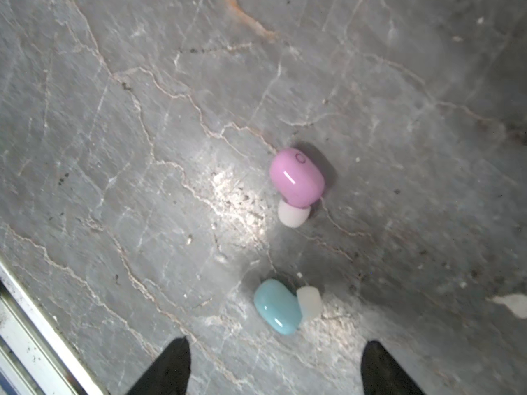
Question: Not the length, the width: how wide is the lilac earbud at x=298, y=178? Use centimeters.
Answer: Around 1.7 cm.

